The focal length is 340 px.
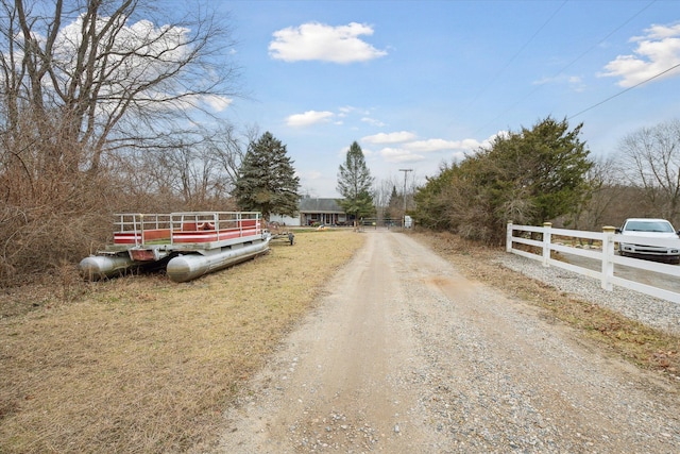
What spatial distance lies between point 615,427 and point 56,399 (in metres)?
4.34

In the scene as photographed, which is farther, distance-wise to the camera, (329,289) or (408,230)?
(408,230)

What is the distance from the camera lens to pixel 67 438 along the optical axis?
2301 mm

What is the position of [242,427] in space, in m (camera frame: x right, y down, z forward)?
(-0.71, 1.47, 2.49)

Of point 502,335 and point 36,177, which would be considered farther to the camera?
point 36,177

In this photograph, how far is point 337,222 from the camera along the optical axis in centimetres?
5438

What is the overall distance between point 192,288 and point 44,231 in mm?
3011

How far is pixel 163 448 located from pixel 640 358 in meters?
4.67

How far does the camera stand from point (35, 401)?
9.04 feet

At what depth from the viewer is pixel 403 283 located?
771 centimetres

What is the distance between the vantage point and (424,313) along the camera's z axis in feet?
17.7

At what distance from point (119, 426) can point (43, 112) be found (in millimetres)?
8582

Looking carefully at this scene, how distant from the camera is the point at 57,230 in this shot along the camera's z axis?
698 cm

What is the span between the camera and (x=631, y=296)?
20.9 feet

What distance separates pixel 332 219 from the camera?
55.5 metres

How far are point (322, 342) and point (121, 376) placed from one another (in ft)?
6.81

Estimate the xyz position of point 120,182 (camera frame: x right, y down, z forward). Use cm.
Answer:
(-611, -124, 945)

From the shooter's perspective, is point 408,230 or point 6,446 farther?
point 408,230

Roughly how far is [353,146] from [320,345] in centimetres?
4958

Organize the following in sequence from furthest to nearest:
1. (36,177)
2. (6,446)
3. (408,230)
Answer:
(408,230)
(36,177)
(6,446)

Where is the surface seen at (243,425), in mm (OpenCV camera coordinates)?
(-713, 1474, 2518)

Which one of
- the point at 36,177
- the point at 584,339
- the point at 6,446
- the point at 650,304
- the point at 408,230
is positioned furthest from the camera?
the point at 408,230

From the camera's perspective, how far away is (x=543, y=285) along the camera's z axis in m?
7.42
